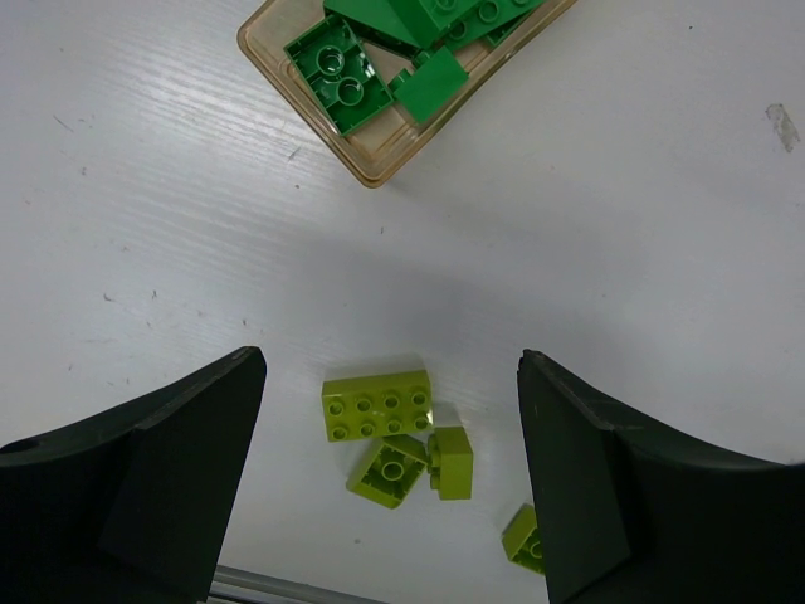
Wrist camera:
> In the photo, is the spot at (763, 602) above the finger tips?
no
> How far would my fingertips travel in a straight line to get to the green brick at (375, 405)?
about 141 mm
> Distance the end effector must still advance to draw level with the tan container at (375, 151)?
about 150 mm
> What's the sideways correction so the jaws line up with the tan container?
left 10 mm
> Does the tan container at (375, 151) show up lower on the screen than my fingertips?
no
